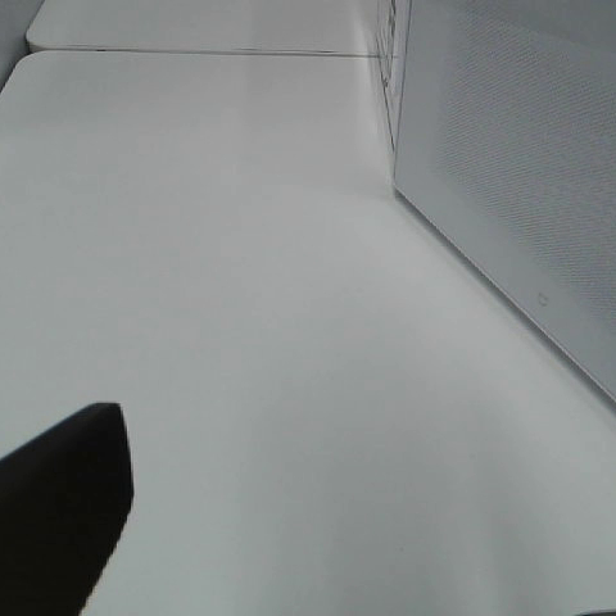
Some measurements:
Input: Tell me which way, left or right, the TCP should go for the microwave seen at 597,148.
Output: Right.
Input: So how far away from us is the microwave seen at 597,148 in this picture?
Output: 13.4 in.
Input: Which direction along the image's vertical axis must the gripper shift to point at the microwave seen at 597,148?
Output: Up.
